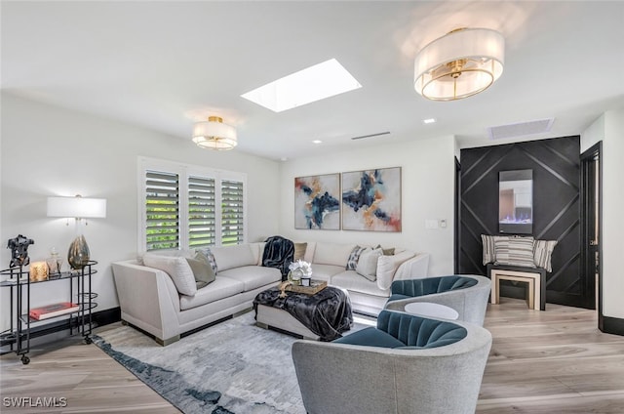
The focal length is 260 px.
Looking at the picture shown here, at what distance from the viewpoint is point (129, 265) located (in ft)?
10.2

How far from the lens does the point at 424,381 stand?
3.80ft

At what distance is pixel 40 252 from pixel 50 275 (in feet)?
1.10

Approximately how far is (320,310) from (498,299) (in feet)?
10.3

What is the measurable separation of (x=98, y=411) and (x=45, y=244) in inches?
77.1

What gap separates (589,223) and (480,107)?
2.72 m

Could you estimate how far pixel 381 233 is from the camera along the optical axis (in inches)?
180

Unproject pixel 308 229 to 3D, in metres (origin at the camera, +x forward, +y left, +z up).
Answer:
(5.41, 0.07, -0.47)

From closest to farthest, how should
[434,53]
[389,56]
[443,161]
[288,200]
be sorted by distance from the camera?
[434,53] < [389,56] < [443,161] < [288,200]

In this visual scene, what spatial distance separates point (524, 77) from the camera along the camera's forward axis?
224 cm

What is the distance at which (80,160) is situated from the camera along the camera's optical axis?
10.1 ft

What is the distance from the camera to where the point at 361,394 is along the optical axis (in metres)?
1.28

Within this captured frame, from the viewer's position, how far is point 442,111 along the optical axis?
3.03 meters

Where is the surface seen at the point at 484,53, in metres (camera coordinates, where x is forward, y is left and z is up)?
(1.47, -0.96, 0.86)

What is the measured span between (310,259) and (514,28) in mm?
4029

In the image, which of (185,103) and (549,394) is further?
(185,103)

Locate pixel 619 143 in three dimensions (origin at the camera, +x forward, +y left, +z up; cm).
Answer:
(295, -345, 72)

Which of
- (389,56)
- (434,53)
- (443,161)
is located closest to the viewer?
(434,53)

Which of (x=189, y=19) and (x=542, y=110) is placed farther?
(x=542, y=110)

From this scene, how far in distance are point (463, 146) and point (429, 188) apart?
4.08ft

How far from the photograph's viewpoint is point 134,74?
2223 millimetres

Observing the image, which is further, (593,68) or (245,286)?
(245,286)

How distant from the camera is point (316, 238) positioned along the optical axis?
5320 millimetres
